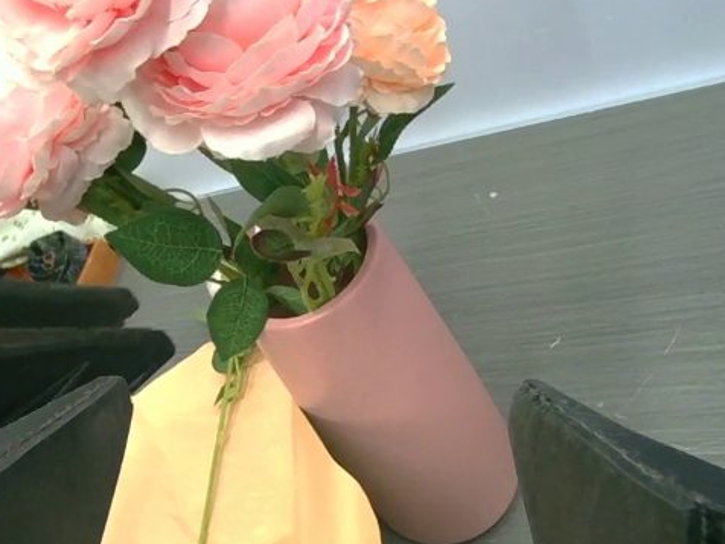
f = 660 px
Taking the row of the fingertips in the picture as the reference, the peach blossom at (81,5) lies above it.
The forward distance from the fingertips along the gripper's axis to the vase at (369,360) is 123 mm.
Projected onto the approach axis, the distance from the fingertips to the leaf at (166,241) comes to 125 mm.
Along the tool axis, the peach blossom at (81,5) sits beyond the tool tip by 73 mm.
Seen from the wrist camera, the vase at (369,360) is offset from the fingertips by 25 mm right.
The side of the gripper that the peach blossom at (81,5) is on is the left.
